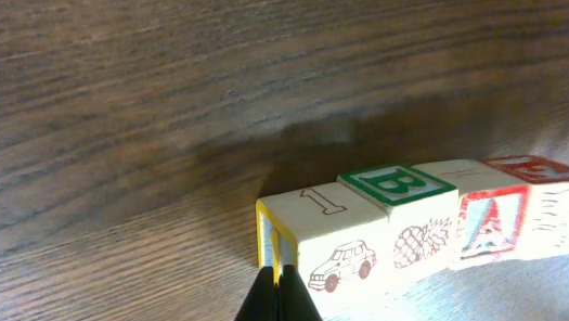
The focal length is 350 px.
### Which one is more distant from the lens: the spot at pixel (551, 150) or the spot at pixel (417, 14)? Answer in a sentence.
Comparing how far the spot at pixel (551, 150) and the spot at pixel (417, 14) are from the camera, the farther is the spot at pixel (551, 150).

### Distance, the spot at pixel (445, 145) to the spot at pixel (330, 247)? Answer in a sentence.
The estimated distance from the spot at pixel (330, 247) to the spot at pixel (445, 145) is 3.3 inches.

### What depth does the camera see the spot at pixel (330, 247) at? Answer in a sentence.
The spot at pixel (330, 247) has a depth from the camera of 3.7 inches.

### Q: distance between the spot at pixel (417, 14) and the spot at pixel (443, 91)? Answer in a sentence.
Measured point to point, the spot at pixel (417, 14) and the spot at pixel (443, 91) are 1.3 inches apart.

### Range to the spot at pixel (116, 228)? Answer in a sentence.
In camera coordinates, the spot at pixel (116, 228) has a depth of 3.9 inches.

